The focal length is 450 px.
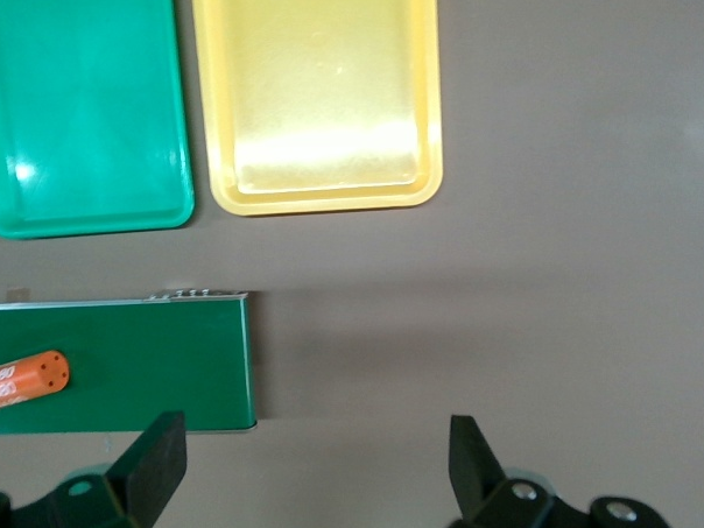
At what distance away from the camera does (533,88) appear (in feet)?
1.695

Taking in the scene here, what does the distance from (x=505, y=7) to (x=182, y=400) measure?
57.6 centimetres

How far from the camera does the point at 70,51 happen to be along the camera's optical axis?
1.719 feet

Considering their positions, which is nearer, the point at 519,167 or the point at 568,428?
the point at 519,167

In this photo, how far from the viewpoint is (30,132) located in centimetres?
53.8

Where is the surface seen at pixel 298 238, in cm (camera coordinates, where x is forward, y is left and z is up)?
(54.7, 6.4, 3.1)

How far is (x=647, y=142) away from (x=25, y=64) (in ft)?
2.422

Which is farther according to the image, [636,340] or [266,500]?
[266,500]

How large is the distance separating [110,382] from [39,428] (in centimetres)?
10.4

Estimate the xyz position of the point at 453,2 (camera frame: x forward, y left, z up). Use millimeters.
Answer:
(507, -116, 297)

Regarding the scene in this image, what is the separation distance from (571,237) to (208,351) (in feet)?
1.458

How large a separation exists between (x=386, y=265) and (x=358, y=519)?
0.341 metres

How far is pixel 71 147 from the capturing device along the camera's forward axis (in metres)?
0.540

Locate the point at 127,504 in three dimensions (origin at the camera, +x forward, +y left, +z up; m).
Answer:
(0.113, 0.056, -0.060)

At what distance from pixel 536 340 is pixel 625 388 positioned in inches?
5.12

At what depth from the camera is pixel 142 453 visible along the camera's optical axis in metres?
0.121

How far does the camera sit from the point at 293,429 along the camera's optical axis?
580 mm

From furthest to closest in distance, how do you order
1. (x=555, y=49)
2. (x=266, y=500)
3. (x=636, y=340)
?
(x=266, y=500) > (x=636, y=340) > (x=555, y=49)

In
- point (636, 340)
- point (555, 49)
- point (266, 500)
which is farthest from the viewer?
point (266, 500)

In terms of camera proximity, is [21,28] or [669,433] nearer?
[21,28]

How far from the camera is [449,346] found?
22.04 inches

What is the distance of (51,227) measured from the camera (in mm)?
538

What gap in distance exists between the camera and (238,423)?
513 millimetres
